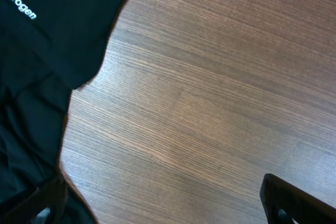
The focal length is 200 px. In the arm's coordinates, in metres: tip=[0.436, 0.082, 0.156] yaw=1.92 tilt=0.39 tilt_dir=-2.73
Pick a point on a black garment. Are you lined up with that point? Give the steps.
Black garment: pixel (10, 112)
Where the gripper would land: (167, 129)
Error right in the picture: about -0.193 m
Error up in the picture: about 0.020 m
Picture right, in the arm's axes = (cos(yaw), sin(yaw)) = (cos(1.92), sin(1.92)) = (-0.342, 0.940)
Picture up, in the arm's axes = (-sin(yaw), cos(yaw)) = (-0.940, -0.342)
Move = error right * picture right + error up * picture up = -0.193 * (-0.342, 0.940) + 0.020 * (-0.940, -0.342) = (0.047, -0.188) m
New position = tip + move = (0.436, 0.082) + (0.047, -0.188) = (0.483, -0.106) m
Distance to move = sqrt(0.047^2 + (-0.188)^2) = 0.194 m
Lined up (within 0.02 m)? 0.194 >= 0.02, so no
